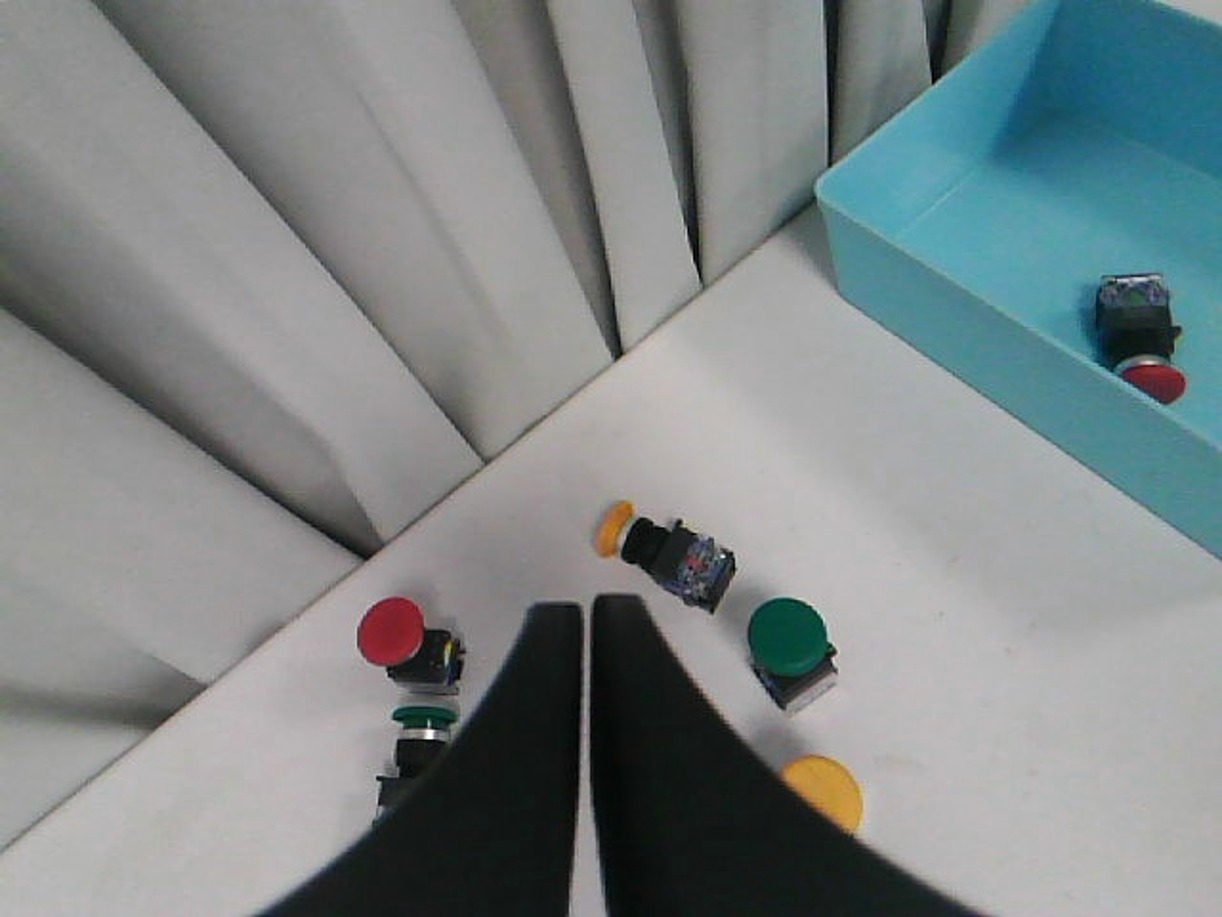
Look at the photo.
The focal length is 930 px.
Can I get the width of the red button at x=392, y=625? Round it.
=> The red button at x=392, y=625: about 4 cm.
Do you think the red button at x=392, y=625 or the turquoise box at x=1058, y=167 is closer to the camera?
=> I'd say the red button.
